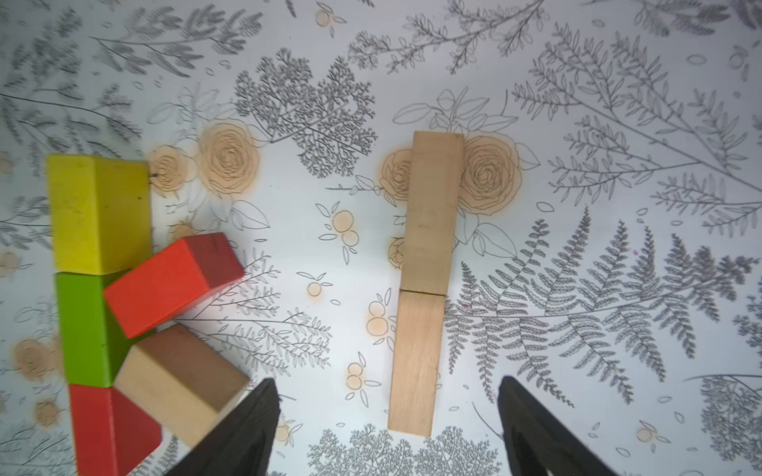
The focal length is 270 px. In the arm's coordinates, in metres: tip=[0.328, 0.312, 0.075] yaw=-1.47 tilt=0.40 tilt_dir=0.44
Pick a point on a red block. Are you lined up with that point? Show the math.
Red block: pixel (197, 265)
Where the gripper would land: (398, 333)
Gap right in the image ≈ -0.102 m
Gap up in the image ≈ 0.034 m
Image right, in the arm's axes = (cos(yaw), sin(yaw)) = (cos(-1.47), sin(-1.47)) = (0.101, -0.995)
Image up, in the arm's axes = (-sin(yaw), cos(yaw)) = (0.995, 0.101)
Move = gap right × image right + gap up × image up = -0.102 × (0.101, -0.995) + 0.034 × (0.995, 0.101) = (0.024, 0.105) m
Target = tip + move = (0.328, 0.312) + (0.024, 0.105) = (0.352, 0.417) m
Distance to move = √(0.024² + 0.105²) = 0.108 m
Lined up (within 0.02 m)? 0.108 ≥ 0.02, so no
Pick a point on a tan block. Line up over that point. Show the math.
Tan block: pixel (422, 308)
Where the gripper would land: (398, 333)
Gap right in the image ≈ 0.012 m
Gap up in the image ≈ 0.014 m
Image right, in the arm's axes = (cos(yaw), sin(yaw)) = (cos(-1.47), sin(-1.47)) = (0.101, -0.995)
Image up, in the arm's axes = (-sin(yaw), cos(yaw)) = (0.995, 0.101)
Move = gap right × image right + gap up × image up = 0.012 × (0.101, -0.995) + 0.014 × (0.995, 0.101) = (0.015, -0.011) m
Target = tip + move = (0.328, 0.312) + (0.015, -0.011) = (0.343, 0.301) m
Distance to move = √(0.015² + (-0.011)²) = 0.019 m
Lined up already (within 0.02 m)? 0.019 < 0.02, so yes
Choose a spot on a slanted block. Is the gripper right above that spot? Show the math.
Slanted block: pixel (96, 187)
Where the gripper would land: (398, 333)
Gap right in the image ≈ -0.158 m
Gap up in the image ≈ 0.071 m
Image right, in the arm's axes = (cos(yaw), sin(yaw)) = (cos(-1.47), sin(-1.47)) = (0.101, -0.995)
Image up, in the arm's axes = (-sin(yaw), cos(yaw)) = (0.995, 0.101)
Move = gap right × image right + gap up × image up = -0.158 × (0.101, -0.995) + 0.071 × (0.995, 0.101) = (0.055, 0.164) m
Target = tip + move = (0.328, 0.312) + (0.055, 0.164) = (0.383, 0.476) m
Distance to move = √(0.055² + 0.164²) = 0.173 m
Lined up (within 0.02 m)? 0.173 ≥ 0.02, so no
